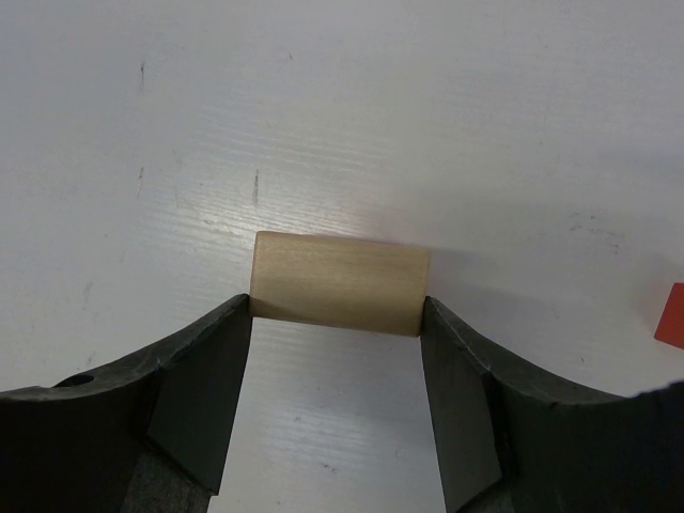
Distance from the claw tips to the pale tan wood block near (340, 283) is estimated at 1.4 centimetres.
